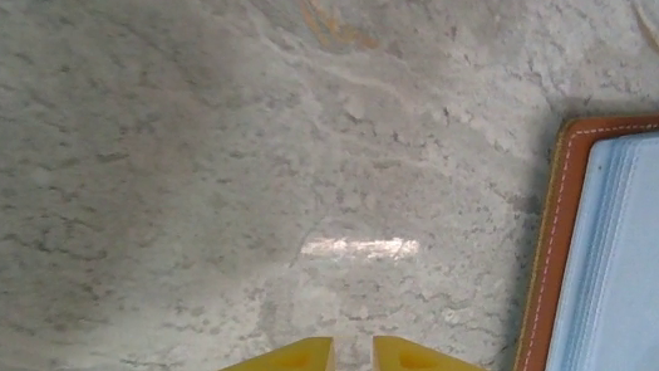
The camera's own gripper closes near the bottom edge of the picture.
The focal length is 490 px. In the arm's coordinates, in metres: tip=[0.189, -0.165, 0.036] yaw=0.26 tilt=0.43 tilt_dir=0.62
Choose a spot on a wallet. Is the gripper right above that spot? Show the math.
Wallet: pixel (634, 318)
Where the gripper would land: (308, 296)
Offset right in the picture ~ 0.099 m
Offset up in the picture ~ -0.024 m
Picture right, in the arm's axes = (cos(yaw), sin(yaw)) = (cos(0.26), sin(0.26)) = (0.966, 0.257)
Picture up, in the arm's axes = (-sin(yaw), cos(yaw)) = (-0.257, 0.966)
Move = offset right * picture right + offset up * picture up = 0.099 * (0.966, 0.257) + (-0.024) * (-0.257, 0.966) = (0.102, 0.002) m
Goal = tip + move = (0.189, -0.165) + (0.102, 0.002) = (0.291, -0.163) m
Distance to move = sqrt(0.102**2 + 0.002**2) = 0.102 m
Lined up (within 0.02 m)? 0.102 >= 0.02, so no
